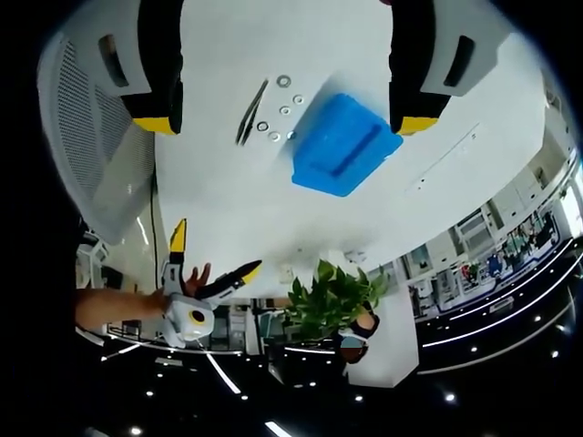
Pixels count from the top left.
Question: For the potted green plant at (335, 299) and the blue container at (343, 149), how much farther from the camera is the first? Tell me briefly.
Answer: 22.4 centimetres, approximately.

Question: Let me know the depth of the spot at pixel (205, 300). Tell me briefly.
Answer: Roughly 28.7 centimetres from the viewpoint.

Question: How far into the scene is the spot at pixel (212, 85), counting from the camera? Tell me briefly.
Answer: 20.4 centimetres.

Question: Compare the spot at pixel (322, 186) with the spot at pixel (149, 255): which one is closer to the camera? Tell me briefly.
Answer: The spot at pixel (322, 186) is nearer.

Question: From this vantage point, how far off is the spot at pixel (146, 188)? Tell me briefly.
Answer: The camera is 33.8 centimetres from the spot at pixel (146, 188).

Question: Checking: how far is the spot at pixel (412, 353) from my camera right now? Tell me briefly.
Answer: 232.6 centimetres from the camera.

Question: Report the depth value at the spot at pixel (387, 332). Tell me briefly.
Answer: Maybe 252.4 centimetres.

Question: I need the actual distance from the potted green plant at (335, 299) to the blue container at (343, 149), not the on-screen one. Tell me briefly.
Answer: Somewhere around 44.6 centimetres.

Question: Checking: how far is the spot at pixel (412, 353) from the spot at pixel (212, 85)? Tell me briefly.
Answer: Looks like 423.8 centimetres.

